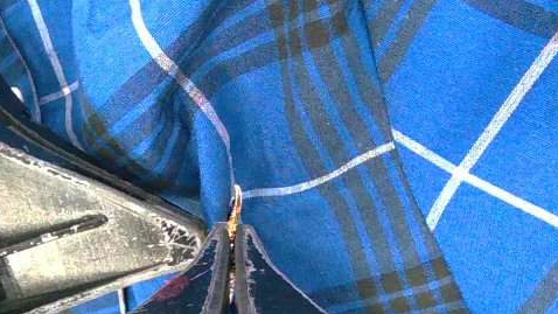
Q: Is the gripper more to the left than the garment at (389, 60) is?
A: yes
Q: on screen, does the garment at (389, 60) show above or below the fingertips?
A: above
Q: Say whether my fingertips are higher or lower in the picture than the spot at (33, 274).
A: higher
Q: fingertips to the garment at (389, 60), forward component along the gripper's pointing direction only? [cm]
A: approx. 3.9 centimetres
